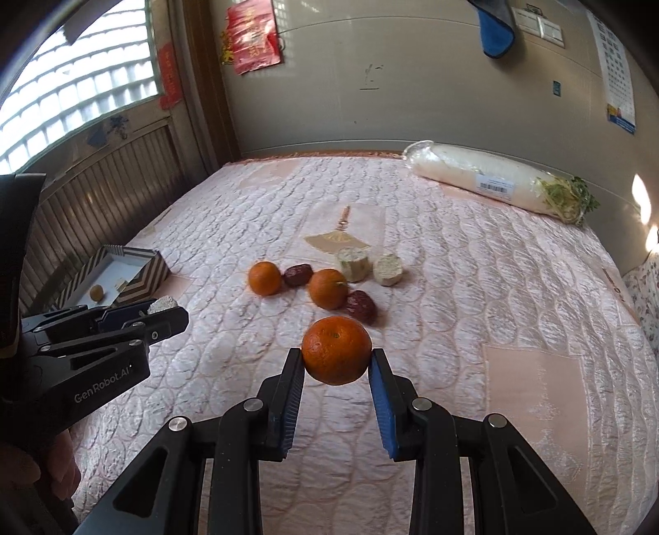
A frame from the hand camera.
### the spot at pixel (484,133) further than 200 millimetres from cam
yes

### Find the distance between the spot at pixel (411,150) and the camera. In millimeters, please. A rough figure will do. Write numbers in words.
three hundred sixty-one millimetres

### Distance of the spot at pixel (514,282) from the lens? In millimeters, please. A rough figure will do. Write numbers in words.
two hundred four millimetres

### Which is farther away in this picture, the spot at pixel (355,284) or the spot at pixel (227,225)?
the spot at pixel (227,225)

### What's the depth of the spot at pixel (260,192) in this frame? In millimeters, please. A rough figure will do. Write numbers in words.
four hundred eight millimetres

